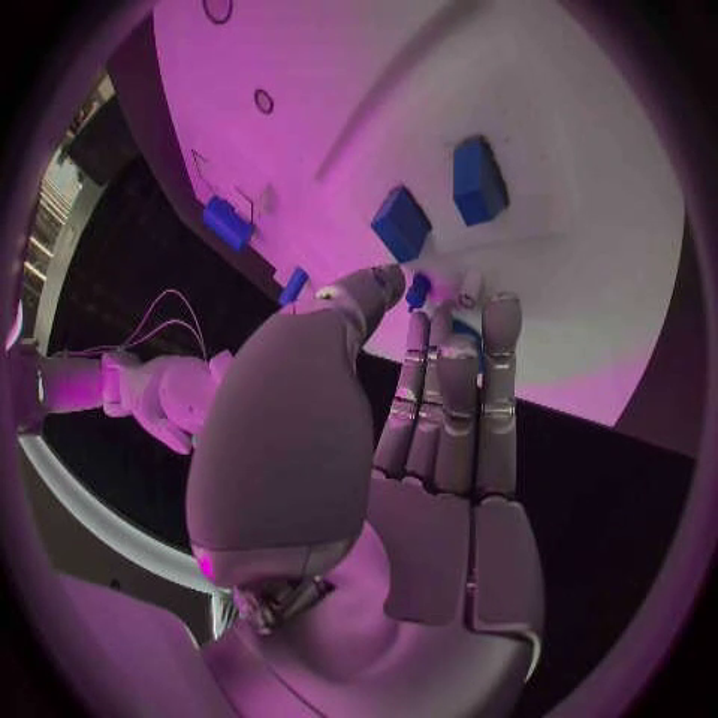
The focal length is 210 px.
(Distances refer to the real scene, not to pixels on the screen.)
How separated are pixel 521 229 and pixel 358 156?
2.69 inches

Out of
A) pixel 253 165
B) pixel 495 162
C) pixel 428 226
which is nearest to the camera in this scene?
pixel 495 162

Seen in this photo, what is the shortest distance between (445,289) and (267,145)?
4.90 inches

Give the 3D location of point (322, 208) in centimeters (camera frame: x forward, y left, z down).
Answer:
(11.2, 2.4, -7.4)

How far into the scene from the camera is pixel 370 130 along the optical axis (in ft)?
0.191

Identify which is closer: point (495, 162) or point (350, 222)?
point (495, 162)

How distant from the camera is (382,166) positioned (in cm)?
6.8

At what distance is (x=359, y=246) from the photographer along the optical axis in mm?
123

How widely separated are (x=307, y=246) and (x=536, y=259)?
6.41 inches

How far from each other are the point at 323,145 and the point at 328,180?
2.0 cm

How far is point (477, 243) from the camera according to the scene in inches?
2.76

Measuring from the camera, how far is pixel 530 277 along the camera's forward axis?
0.216ft

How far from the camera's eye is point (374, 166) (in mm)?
71

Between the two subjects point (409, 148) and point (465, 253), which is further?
point (465, 253)

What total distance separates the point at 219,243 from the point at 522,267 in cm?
64.7

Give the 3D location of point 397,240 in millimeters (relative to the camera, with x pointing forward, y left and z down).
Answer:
(72, -14, -36)

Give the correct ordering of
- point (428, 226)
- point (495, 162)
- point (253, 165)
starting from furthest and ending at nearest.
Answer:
point (253, 165), point (428, 226), point (495, 162)

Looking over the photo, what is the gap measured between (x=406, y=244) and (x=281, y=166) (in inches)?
3.52

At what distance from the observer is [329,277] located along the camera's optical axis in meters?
0.188

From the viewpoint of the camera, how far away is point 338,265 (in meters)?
0.161

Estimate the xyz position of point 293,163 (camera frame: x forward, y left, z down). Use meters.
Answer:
(0.089, 0.037, -0.086)

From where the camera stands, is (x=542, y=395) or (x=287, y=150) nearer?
(x=287, y=150)

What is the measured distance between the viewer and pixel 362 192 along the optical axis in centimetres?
8.6
